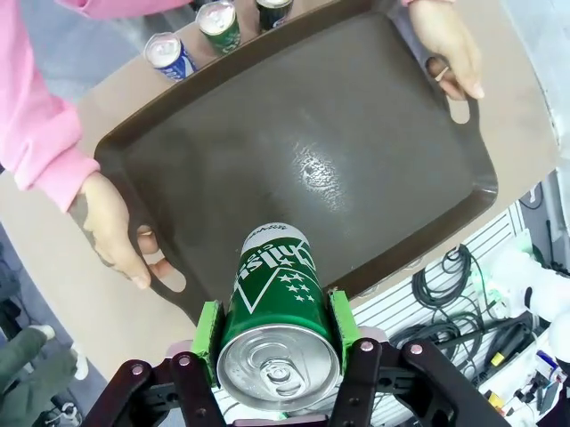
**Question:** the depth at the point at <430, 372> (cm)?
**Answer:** 8.8

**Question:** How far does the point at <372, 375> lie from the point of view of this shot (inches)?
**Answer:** 3.5

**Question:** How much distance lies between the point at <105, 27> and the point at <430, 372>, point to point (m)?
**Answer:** 1.689

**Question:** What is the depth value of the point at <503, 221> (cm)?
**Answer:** 73.6

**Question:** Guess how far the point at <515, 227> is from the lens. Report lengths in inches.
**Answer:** 29.2

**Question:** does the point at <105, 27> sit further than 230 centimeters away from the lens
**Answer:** no

